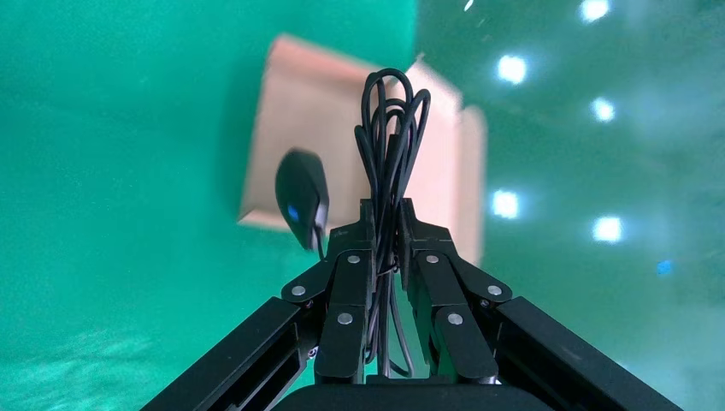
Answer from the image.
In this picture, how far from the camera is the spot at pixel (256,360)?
8.5 cm.
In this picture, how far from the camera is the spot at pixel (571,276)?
74.9 cm.
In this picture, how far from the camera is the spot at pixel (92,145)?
40.4 cm.
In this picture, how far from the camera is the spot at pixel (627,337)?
81.0 cm.
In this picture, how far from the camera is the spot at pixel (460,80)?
67.6 cm.
